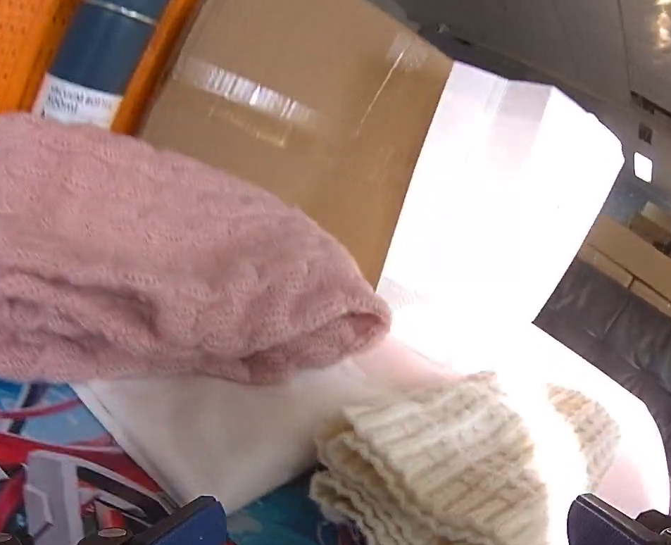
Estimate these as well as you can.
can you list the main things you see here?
there's a pink knit item, a cream knit item, a brown cardboard box, a bright white box, a dark blue bottle-like cylinder and a colorful printed surface.
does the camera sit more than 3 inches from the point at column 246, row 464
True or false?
true
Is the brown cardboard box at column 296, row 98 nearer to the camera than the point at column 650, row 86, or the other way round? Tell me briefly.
The brown cardboard box at column 296, row 98.
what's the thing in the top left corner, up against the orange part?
it's a dark blue cylinder with a white label at the bottom, which looks like a vacuum bottle.
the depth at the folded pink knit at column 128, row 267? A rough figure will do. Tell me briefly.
8 inches.
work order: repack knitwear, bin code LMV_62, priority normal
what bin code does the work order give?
the work order gives bin code LMV_62.
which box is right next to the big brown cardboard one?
a bright white box is right next to the brown cardboard box.
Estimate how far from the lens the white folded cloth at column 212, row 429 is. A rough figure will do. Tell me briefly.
About 8 inches from the camera.
